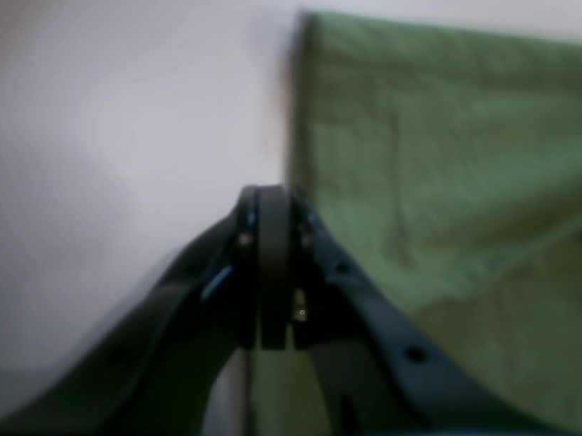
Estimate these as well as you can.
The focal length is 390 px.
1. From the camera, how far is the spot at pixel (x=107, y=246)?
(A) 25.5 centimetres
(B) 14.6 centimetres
(B)
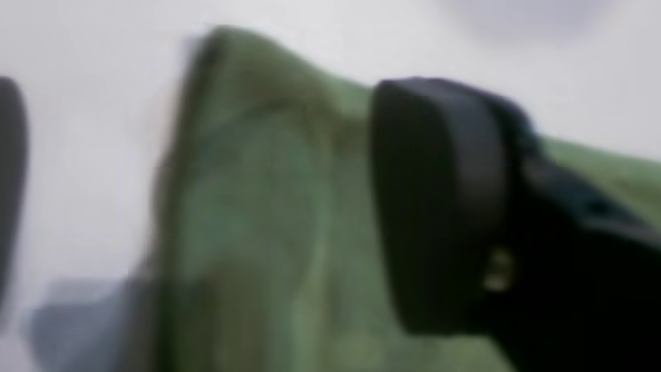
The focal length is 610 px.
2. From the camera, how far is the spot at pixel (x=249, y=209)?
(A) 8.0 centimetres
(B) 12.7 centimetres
(B)
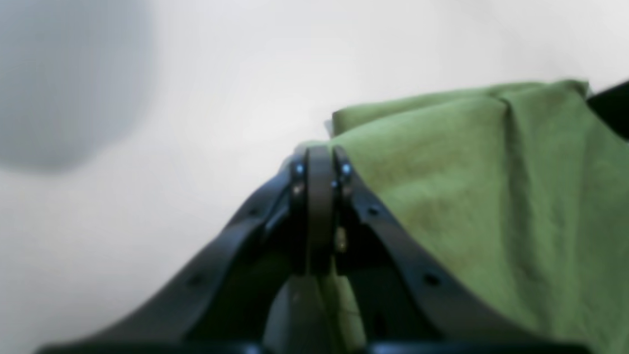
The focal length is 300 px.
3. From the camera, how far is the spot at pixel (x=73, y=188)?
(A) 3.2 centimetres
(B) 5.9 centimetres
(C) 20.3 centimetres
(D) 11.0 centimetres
(D)
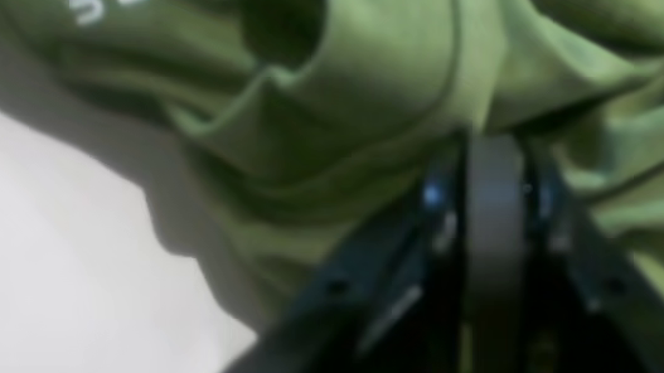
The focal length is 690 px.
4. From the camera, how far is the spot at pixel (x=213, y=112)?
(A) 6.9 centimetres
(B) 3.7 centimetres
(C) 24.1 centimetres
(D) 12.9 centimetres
(D)
